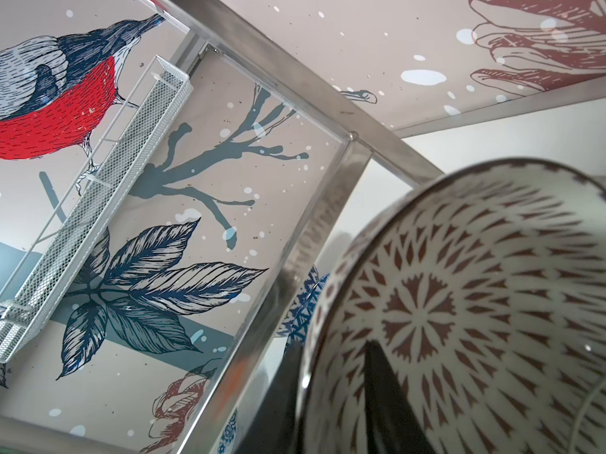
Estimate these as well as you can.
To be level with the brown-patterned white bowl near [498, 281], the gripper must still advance 3 cm.
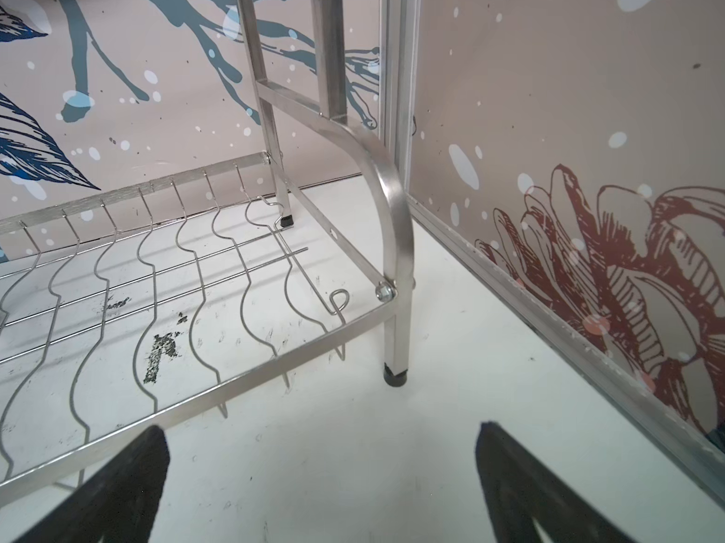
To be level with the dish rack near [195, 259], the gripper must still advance 25 cm.
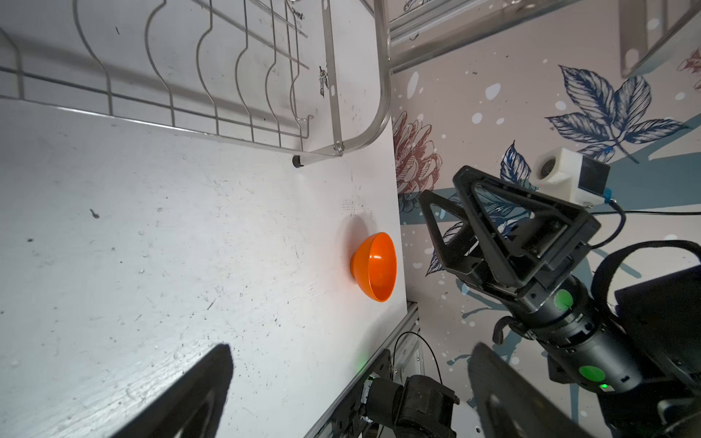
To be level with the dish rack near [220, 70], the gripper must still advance 24 cm.
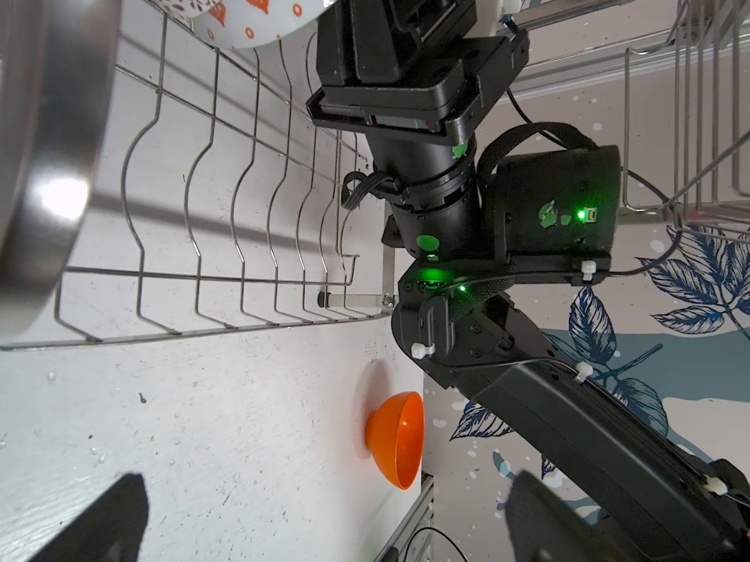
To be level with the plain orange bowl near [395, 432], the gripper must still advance 27 cm.
